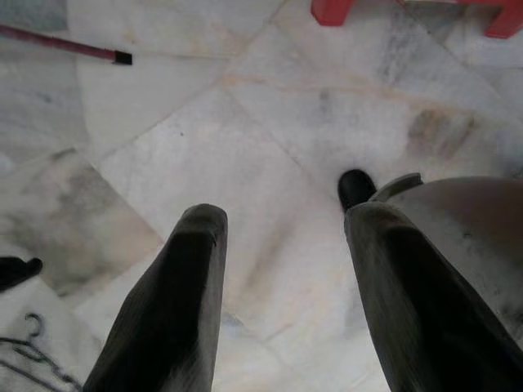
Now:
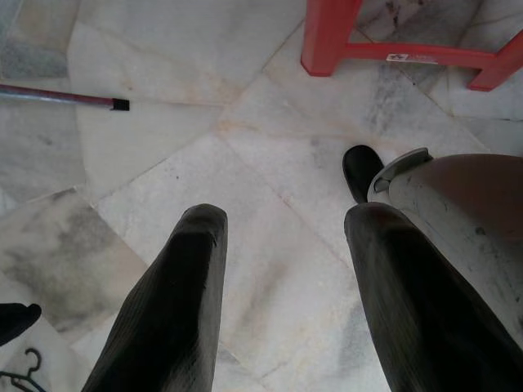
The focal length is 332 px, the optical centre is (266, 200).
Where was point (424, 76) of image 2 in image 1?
[439, 24]
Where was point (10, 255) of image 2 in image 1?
[9, 218]
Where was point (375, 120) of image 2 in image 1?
[387, 71]
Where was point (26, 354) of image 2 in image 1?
[27, 319]
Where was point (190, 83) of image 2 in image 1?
[195, 35]
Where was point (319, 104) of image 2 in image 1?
[328, 55]
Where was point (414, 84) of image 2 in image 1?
[429, 33]
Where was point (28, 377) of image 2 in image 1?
[29, 343]
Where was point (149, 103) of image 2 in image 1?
[153, 56]
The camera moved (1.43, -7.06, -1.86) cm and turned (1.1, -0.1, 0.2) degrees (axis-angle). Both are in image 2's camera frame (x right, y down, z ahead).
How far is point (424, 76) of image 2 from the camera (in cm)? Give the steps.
In image 1: (439, 24)
Lens distortion: small
With the camera's turn undone = (439, 24) rotated by (-1.1, 0.1, -0.2) degrees = (437, 31)
Disparity in y = 31 - 76 = -45 px
Pixels from centre = 31 - 200 = -169 px
Depth = (focal length * move down - pixels from centre * move ahead) / disparity = (332 * (-7.06) - (-169) * (-1.86)) / (-45) = (-2343.92 - 314.34) / (-45) = -2658.26 / (-45) = 59.1 cm
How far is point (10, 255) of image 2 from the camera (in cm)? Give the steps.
In image 1: (9, 218)
Lens distortion: small
With the camera's turn undone = (9, 218) rotated by (-1.1, 0.1, -0.2) degrees = (10, 225)
Disparity in y = 225 - 255 = -30 px
Pixels from centre = 225 - 200 = 25 px
Depth = (focal length * move down - pixels from centre * move ahead) / disparity = (332 * (-7.06) - 25 * (-1.86)) / (-30) = (-2343.92 - (-46.5)) / (-30) = -2297.42 / (-30) = 76.6 cm
